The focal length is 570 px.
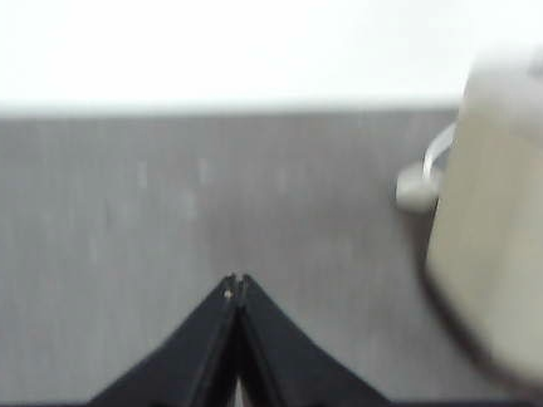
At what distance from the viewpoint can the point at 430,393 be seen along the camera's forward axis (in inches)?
14.18

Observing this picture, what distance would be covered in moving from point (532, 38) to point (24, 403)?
750 millimetres

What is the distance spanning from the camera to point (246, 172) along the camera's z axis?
1.967 feet

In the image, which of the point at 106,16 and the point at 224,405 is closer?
the point at 224,405

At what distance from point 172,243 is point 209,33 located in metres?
0.33

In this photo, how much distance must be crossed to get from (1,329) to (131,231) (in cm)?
14.0

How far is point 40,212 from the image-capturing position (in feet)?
1.67

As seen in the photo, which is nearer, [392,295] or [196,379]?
[196,379]

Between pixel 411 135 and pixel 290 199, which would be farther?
pixel 411 135

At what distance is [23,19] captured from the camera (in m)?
0.66

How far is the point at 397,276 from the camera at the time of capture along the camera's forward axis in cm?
46.3

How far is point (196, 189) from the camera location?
22.23 inches

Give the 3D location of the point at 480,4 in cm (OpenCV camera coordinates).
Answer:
(26.8, -25.7, 74.5)

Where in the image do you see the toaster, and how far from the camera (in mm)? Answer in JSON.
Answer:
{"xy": [534, 216], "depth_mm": 308}

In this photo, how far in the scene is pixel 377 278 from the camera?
0.46 meters

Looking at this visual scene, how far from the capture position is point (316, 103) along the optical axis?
0.78m

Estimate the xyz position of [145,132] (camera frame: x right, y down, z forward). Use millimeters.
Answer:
(-152, -85, 675)

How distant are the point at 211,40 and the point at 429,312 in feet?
1.45
